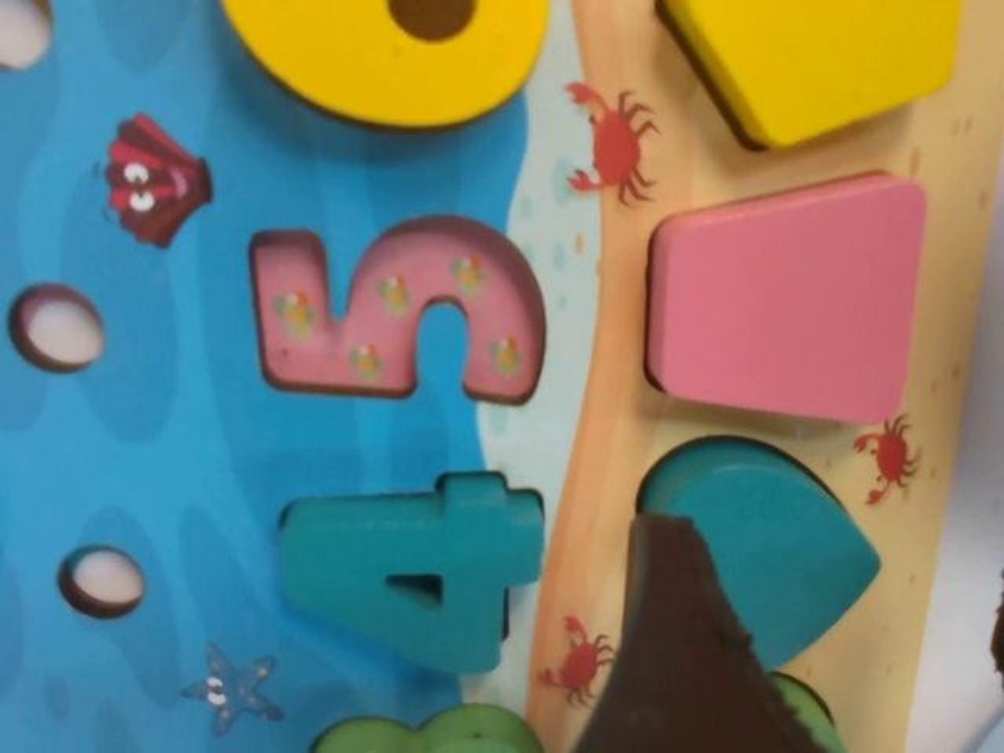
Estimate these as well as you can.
[request] Is the pink block @ x=785, y=300 small enough across to fit a 0.6 inches opening? Format: JSON
[reply] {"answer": false}
[request] What's the distance from my viewpoint to the green circle block @ x=814, y=711? Use inches. Format: JSON
[reply] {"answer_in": 6.2}
